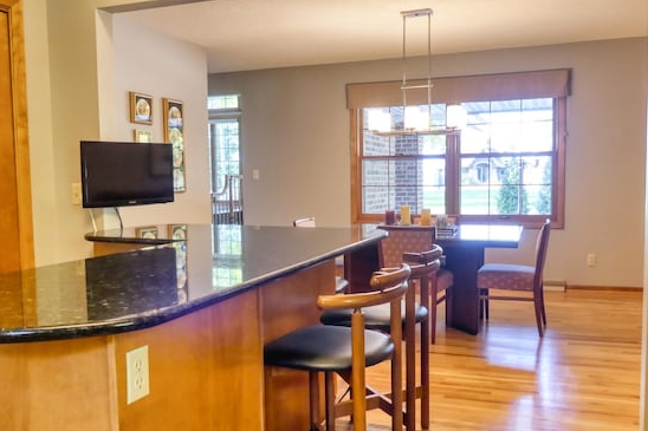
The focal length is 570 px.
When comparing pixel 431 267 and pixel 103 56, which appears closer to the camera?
pixel 431 267

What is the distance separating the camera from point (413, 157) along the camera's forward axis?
21.5ft

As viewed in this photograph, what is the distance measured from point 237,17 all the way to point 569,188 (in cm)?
371

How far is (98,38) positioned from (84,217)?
3.70ft

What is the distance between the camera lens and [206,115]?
19.1 ft

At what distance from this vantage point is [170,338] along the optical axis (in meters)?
1.36

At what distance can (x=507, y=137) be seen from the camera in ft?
20.0

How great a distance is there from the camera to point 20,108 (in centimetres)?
347

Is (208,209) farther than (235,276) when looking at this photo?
Yes

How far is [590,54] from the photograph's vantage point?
564 centimetres

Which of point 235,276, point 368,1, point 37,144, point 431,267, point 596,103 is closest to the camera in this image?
point 235,276

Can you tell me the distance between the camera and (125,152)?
3757mm

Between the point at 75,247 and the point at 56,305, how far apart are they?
2.65m

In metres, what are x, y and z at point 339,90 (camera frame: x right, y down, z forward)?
(0.19, -1.46, 6.64)

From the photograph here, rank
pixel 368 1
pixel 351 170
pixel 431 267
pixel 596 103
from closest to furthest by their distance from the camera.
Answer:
1. pixel 431 267
2. pixel 368 1
3. pixel 596 103
4. pixel 351 170

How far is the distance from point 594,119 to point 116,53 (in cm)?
455

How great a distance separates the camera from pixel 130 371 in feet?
3.95

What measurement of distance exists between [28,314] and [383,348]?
108 cm

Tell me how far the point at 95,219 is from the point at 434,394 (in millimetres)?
2392

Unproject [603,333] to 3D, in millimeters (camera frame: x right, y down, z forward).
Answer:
(2120, 896, 4197)

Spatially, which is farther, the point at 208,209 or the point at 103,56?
the point at 208,209

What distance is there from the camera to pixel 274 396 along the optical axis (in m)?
2.14

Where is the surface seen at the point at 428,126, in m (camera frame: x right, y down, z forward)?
(0.87, -0.73, 4.68)
